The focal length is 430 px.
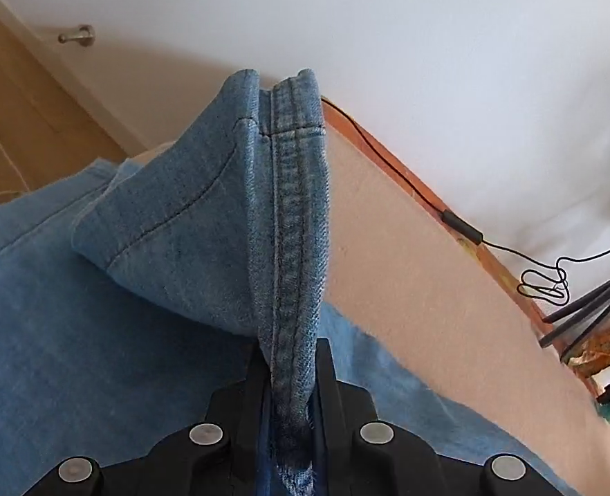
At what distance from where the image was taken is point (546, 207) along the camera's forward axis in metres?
0.57

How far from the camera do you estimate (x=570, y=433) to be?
441 mm

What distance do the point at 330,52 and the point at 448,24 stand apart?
0.18m

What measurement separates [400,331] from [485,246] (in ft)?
1.17

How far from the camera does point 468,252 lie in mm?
557

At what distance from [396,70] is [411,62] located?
0.082ft

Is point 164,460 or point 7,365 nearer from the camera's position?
point 164,460

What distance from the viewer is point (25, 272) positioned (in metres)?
0.17

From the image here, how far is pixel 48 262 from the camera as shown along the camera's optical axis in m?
0.18

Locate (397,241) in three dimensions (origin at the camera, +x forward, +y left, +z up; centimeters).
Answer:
(43.1, -9.5, 0.6)

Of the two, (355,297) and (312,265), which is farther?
(355,297)

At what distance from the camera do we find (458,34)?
50.5cm

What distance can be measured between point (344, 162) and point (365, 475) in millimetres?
428

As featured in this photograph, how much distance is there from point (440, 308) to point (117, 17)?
0.74m

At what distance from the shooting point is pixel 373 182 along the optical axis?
19.16 inches

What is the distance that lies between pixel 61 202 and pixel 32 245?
4.0 cm

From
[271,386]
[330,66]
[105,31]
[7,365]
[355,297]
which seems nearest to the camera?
[271,386]

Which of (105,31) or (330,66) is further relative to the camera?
(105,31)

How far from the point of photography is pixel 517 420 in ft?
1.22

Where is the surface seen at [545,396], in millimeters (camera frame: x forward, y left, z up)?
(449, -302, -186)

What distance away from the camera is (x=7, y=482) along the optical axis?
0.11m

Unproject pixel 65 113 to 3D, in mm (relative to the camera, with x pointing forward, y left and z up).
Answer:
(731, 483, 270)

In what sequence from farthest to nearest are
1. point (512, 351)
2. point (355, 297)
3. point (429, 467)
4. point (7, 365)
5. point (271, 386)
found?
point (512, 351), point (355, 297), point (7, 365), point (271, 386), point (429, 467)
